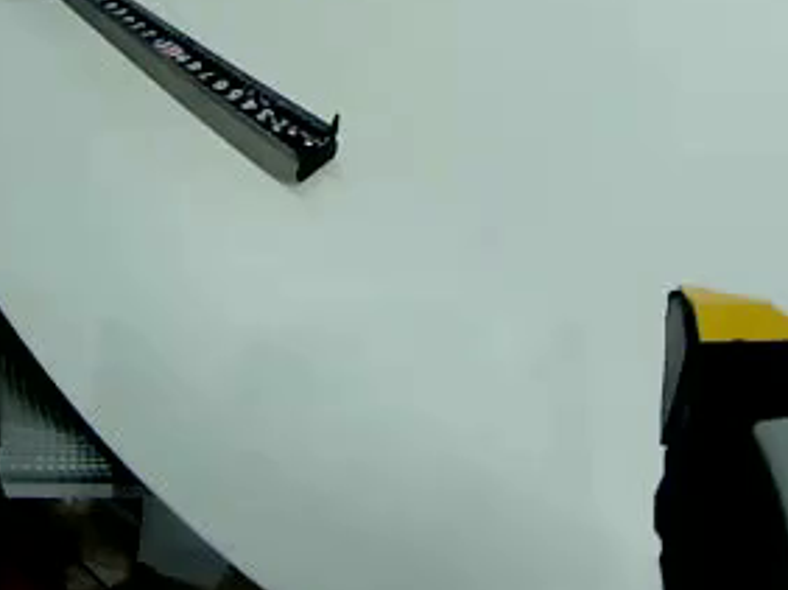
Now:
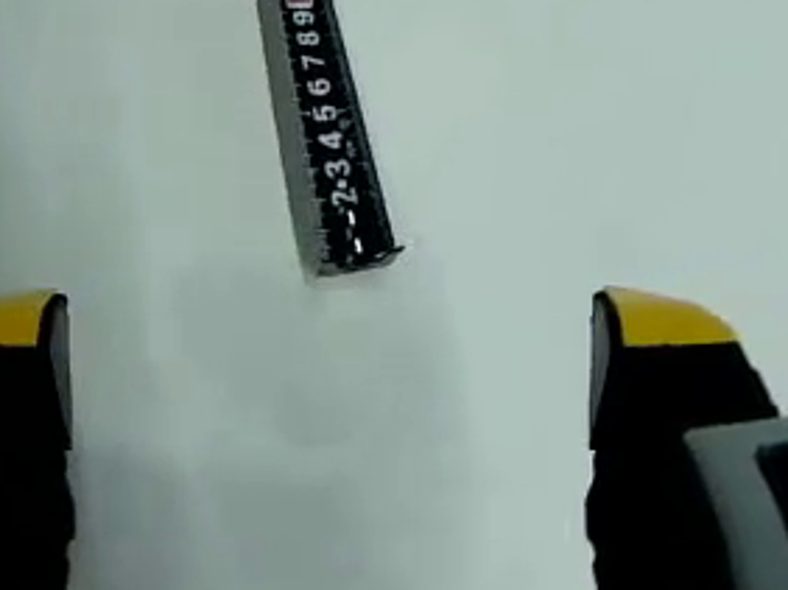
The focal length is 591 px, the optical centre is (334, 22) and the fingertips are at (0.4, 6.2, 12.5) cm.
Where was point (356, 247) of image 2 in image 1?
[307, 144]
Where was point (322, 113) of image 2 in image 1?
[233, 95]
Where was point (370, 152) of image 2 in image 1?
[279, 96]
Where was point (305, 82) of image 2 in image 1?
[212, 85]
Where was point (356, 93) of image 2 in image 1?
[247, 75]
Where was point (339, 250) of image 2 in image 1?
[304, 155]
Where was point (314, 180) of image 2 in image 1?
[256, 125]
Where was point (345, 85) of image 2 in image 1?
[236, 75]
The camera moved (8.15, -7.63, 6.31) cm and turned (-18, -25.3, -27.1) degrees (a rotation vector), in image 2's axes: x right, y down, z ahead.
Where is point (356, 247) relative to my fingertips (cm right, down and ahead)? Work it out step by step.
Same point in image 1: (307, 144)
Lens distortion: small
Corrected for the turn = (307, 144) rotated by (18, 25.3, 27.1) degrees = (559, 0)
Shift in y = 0 - 247 = -247 px
Pixels from centre = 0 - 22 = -22 px
Depth = (focal length · move down - pixels from centre · move ahead) / shift = (591 · (-7.63) - (-22) · 6.31) / (-247) = (-4509.33 - (-138.82)) / (-247) = -4370.51 / (-247) = 17.7 cm
Right of the camera ≈ 0.7 cm
Down from the camera ≈ 7.1 cm
From the fingertips = (right, down, depth) - fingertips = (0.7, 7.1, 17.7) - (0.4, 6.2, 12.5) = (0.3, 0.9, 5.2) cm
Would the fingertips close on that exact spot? no
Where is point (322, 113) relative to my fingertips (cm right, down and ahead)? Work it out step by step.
Same point in image 1: (233, 95)
Lens distortion: small
Corrected for the turn = (233, 95) rotated by (18, 25.3, 27.1) degrees = (514, -81)
Shift in y = -81 - 113 = -194 px
Pixels from centre = -81 - 22 = -103 px
Depth = (focal length · move down - pixels from centre · move ahead) / shift = (591 · (-7.63) - (-103) · 6.31) / (-194) = (-4509.33 - (-649.93)) / (-194) = -3859.4 / (-194) = 19.9 cm
Right of the camera = (x - centre x) · depth / focal length = (322 - 334) · 19.9 / 591 = -0.4 cm
Down from the camera = (y - centre y) · depth / focal length = (113 - 22) · 19.9 / 591 = 3.1 cm
From the fingertips = (right, down, depth) - fingertips = (-0.4, 3.1, 19.9) - (0.4, 6.2, 12.5) = (-0.8, -3.1, 7.4) cm
Would the fingertips close on that exact spot? no
